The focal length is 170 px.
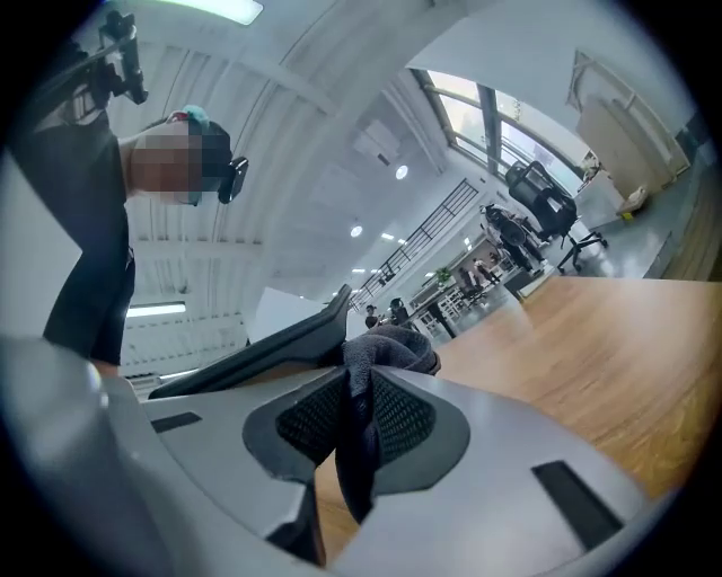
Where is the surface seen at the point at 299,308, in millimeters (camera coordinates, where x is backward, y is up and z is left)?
(-4605, -657, 1747)

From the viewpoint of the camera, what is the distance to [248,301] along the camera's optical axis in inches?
106.52

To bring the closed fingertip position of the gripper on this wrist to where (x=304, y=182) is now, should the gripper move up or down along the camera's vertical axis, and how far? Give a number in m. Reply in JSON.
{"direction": "up", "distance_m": 1.163}

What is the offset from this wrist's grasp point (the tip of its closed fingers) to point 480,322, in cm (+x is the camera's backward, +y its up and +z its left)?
(-59.7, -12.7, -56.7)

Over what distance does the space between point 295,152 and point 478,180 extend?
583.5 centimetres

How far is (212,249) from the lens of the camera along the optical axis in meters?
1.708

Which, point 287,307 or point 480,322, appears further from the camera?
point 287,307

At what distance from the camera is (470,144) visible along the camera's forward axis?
3382mm

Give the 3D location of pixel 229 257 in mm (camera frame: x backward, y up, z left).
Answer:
(-1910, 363, 1746)

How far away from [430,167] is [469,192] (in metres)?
1.824

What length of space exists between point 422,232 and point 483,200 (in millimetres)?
2580

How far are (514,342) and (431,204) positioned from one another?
7090 mm

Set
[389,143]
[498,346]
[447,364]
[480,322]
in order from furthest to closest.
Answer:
[389,143], [480,322], [447,364], [498,346]

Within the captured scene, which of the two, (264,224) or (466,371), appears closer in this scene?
(466,371)

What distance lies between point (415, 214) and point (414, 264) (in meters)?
2.090

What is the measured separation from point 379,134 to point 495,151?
3.112 metres

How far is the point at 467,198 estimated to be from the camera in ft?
17.200

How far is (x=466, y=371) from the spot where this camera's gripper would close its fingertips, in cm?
42.8

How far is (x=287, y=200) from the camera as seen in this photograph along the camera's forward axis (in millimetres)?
1709

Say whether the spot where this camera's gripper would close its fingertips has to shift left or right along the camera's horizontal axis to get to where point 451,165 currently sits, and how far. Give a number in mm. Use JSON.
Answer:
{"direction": "right", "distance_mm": 3368}

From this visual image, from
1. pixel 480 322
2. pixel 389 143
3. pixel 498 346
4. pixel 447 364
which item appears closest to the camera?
pixel 498 346

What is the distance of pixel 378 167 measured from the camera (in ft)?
15.989

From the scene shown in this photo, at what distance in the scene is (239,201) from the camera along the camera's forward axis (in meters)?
1.576

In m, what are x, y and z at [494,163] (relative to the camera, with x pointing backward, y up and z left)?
(-3.302, 3.264, -3.580)

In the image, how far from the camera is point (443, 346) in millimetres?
798

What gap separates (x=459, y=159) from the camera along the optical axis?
450.8cm

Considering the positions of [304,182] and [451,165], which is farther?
[451,165]
